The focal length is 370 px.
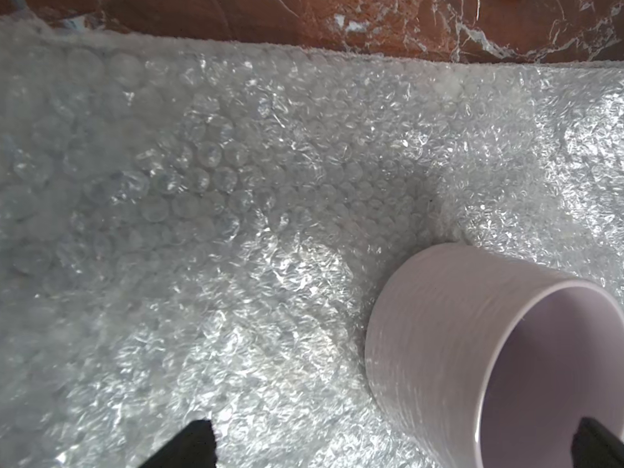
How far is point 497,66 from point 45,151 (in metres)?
0.225

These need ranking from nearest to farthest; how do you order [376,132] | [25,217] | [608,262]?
[25,217], [376,132], [608,262]

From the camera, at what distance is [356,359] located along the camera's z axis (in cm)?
20.0

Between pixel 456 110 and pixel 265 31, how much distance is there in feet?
0.357

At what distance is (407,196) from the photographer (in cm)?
20.1

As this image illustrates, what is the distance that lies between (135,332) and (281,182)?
0.085 meters

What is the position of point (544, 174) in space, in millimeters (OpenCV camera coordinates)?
(150, -36, 215)

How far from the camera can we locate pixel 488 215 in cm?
21.2

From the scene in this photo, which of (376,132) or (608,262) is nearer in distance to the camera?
(376,132)

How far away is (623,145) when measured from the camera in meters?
0.202

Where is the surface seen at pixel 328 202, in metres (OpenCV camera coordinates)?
(0.010, -0.015, 0.192)

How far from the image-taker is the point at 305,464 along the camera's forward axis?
0.644 feet

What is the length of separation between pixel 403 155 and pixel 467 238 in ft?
0.203

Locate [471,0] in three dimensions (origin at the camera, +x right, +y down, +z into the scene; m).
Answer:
(0.097, -0.134, 0.209)

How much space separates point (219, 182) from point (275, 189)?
2.5 centimetres

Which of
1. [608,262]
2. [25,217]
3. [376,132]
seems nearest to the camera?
[25,217]

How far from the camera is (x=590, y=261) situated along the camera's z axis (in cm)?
22.6

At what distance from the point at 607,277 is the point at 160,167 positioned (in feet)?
0.930

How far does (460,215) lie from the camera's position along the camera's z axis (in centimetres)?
20.9

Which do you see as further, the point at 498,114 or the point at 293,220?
the point at 498,114

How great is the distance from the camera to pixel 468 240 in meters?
0.211

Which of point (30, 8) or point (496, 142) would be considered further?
point (496, 142)

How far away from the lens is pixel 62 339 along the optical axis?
168 millimetres
